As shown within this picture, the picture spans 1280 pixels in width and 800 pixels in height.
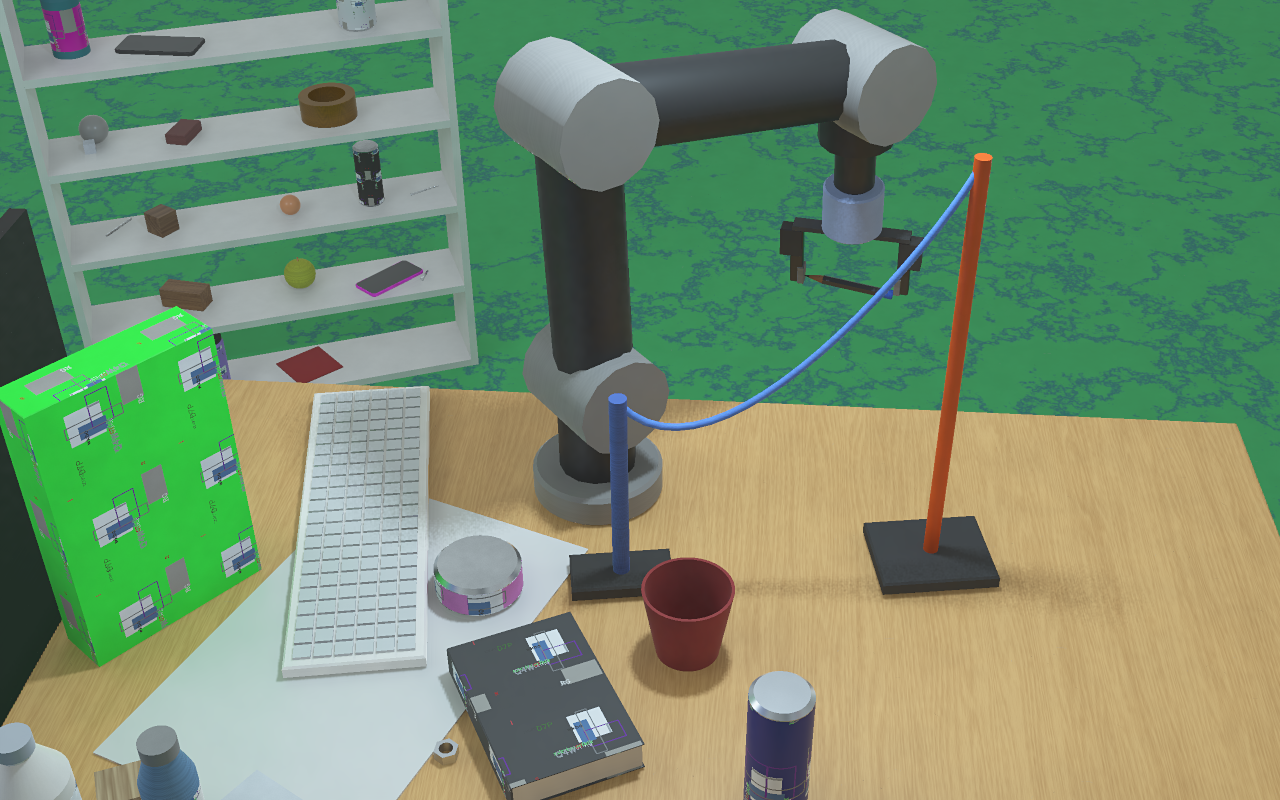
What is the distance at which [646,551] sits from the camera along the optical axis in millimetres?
1502

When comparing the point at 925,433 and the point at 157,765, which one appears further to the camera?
the point at 925,433

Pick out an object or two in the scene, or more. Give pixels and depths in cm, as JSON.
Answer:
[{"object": "nut", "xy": [446, 747], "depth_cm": 131.7}, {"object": "book", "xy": [544, 709], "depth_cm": 131.5}]

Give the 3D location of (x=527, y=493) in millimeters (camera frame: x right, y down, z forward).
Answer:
(-118, 98, 1604)

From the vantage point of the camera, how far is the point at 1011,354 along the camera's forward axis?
3.487 m

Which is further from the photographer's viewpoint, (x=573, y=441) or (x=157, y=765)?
(x=573, y=441)

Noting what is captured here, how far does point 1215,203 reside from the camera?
4059 mm

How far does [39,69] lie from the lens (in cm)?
285.7

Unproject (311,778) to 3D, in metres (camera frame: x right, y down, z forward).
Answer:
(-0.279, 0.321, 1.293)

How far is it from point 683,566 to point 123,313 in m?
2.209

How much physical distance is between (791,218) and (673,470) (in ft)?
8.108

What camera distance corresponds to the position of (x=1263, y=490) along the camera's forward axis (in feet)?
10.109

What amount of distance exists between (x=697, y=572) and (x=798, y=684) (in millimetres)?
233

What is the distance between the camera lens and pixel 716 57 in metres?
1.406

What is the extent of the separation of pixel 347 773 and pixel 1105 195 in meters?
3.298

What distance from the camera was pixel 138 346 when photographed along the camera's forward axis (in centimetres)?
132.1

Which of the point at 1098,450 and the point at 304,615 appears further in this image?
the point at 1098,450

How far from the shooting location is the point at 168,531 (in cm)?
140.1
